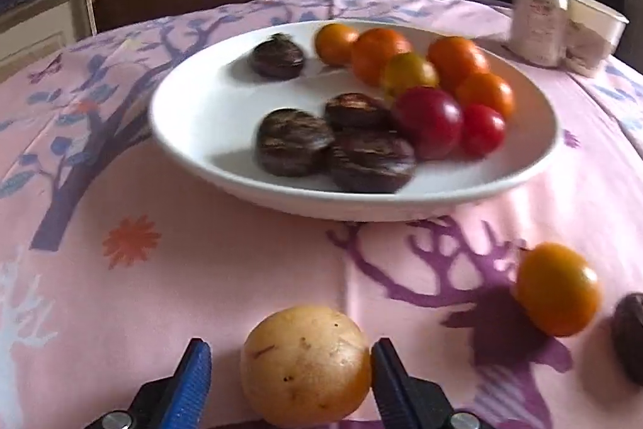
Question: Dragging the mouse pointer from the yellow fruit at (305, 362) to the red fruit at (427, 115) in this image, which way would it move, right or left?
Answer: Right

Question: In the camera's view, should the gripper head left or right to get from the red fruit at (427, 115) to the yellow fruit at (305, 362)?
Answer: Left

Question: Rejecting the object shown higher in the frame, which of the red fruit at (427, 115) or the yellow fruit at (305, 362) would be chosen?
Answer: The yellow fruit

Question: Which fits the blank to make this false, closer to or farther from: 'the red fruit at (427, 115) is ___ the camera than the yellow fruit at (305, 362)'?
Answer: Closer to

